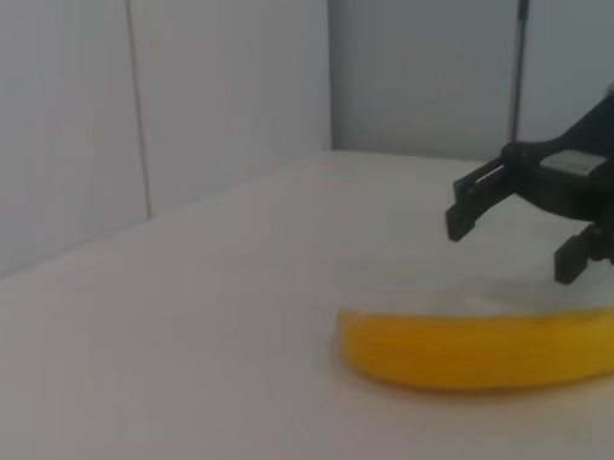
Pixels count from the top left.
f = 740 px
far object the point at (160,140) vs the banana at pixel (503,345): The point at (160,140).
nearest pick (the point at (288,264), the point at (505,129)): The point at (288,264).
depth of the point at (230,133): 80.7 centimeters.
